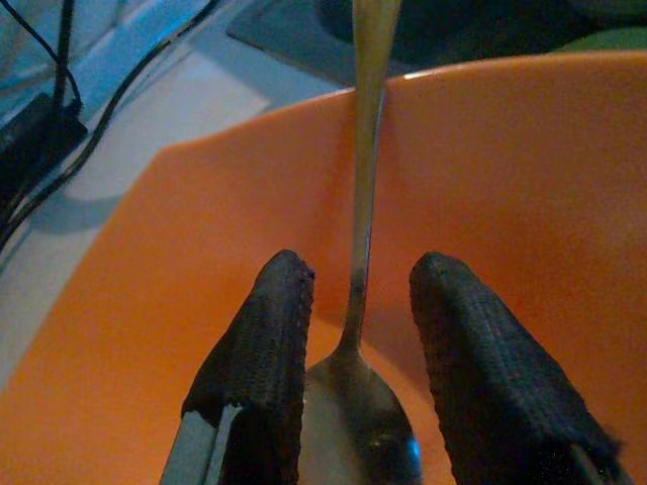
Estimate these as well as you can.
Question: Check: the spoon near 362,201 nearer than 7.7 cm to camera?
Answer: no

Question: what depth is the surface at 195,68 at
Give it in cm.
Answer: The surface at 195,68 appears at a camera distance of 35 cm.

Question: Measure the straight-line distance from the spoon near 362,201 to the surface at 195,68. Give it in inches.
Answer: Going straight from the spoon near 362,201 to the surface at 195,68 covers 12 in.

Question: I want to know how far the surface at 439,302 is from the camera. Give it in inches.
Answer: The z-distance from the camera to the surface at 439,302 is 3 in.

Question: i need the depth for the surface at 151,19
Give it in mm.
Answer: The camera is separated from the surface at 151,19 by 365 mm.

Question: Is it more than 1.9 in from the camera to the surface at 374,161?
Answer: yes

